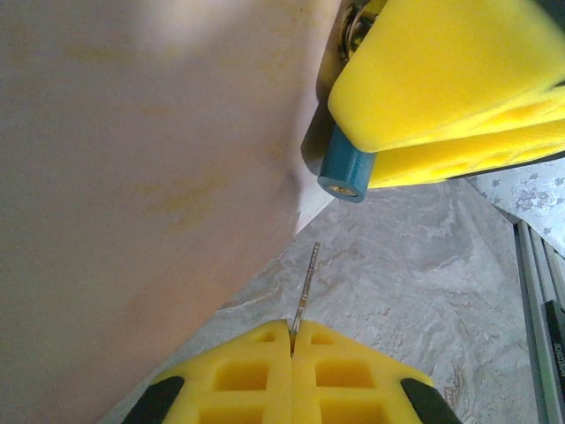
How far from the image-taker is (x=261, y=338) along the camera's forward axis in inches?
3.17

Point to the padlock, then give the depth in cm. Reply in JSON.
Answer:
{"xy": [343, 170], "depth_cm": 7.7}

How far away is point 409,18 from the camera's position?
0.06 metres

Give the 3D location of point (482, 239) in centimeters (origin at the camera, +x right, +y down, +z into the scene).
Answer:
(24.3, 3.4, 42.7)

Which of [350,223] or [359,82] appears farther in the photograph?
[350,223]

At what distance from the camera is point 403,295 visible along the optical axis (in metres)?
0.26

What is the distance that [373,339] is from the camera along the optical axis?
217mm

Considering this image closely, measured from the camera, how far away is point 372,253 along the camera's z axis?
0.28 meters

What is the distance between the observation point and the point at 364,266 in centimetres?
25.9

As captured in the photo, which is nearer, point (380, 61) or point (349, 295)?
point (380, 61)

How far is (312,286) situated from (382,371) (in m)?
0.15

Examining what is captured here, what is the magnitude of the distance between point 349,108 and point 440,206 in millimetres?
391

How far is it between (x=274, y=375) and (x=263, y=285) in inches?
5.20

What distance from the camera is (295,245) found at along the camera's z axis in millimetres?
232

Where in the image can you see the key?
[306,281]

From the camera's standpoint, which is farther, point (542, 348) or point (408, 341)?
point (542, 348)

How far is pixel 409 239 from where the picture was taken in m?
0.32

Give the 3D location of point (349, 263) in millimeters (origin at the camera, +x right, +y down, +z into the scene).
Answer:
(45, 37, 251)
